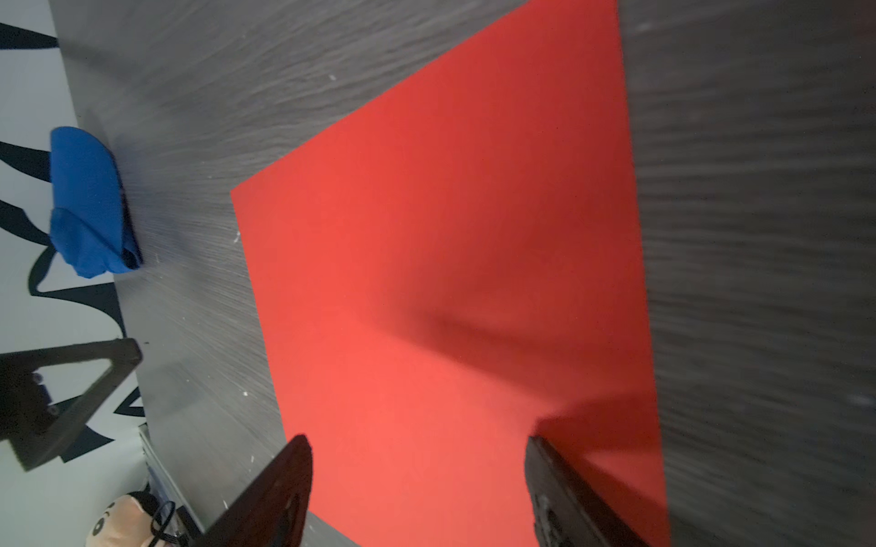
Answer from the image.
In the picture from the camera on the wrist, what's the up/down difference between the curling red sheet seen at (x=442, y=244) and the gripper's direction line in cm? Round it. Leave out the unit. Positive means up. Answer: 5
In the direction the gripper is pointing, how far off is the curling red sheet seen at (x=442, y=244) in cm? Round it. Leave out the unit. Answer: 3
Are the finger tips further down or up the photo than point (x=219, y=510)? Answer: up
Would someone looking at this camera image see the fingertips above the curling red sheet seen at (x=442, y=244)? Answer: no
